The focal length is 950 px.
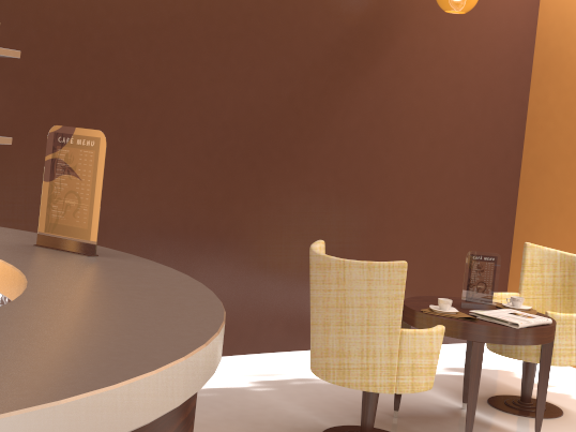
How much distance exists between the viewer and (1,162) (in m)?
4.91

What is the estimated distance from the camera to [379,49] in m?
6.65

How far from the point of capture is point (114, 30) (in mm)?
5331

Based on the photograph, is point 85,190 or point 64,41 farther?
point 64,41

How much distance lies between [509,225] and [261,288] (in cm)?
229

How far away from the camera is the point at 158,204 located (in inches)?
225

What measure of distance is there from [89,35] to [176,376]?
3.68 metres

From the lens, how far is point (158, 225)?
5.74m

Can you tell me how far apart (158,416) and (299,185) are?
15.1 feet

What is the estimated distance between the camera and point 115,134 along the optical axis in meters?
5.43

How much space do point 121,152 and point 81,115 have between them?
35 cm

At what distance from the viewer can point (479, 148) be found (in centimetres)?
726

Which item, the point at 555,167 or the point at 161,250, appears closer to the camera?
the point at 161,250

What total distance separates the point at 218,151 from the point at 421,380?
2.02m

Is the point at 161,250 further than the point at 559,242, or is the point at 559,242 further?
the point at 559,242

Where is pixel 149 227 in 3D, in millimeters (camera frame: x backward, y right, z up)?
(-5698, -825, -68)

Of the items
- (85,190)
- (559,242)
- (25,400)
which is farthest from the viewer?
(559,242)

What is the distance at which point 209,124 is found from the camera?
589 cm

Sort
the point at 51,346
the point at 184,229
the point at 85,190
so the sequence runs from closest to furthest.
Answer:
1. the point at 51,346
2. the point at 85,190
3. the point at 184,229

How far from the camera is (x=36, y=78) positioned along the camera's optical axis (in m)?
5.01

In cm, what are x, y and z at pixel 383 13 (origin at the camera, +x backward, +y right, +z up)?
(-663, 68, 143)

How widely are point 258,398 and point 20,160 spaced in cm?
196

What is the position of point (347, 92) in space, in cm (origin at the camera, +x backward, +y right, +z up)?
(-654, 41, 85)
